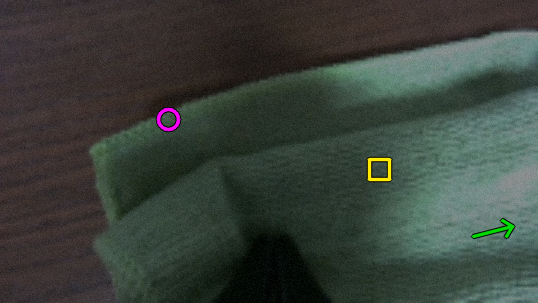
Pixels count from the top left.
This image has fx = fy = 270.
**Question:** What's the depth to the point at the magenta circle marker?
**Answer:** Approx. 0.092 meters

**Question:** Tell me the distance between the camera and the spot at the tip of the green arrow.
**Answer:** Approx. 0.095 meters

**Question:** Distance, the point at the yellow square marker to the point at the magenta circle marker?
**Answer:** Approx. 0.072 meters

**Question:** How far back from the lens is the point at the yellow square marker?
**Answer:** Approx. 0.089 meters

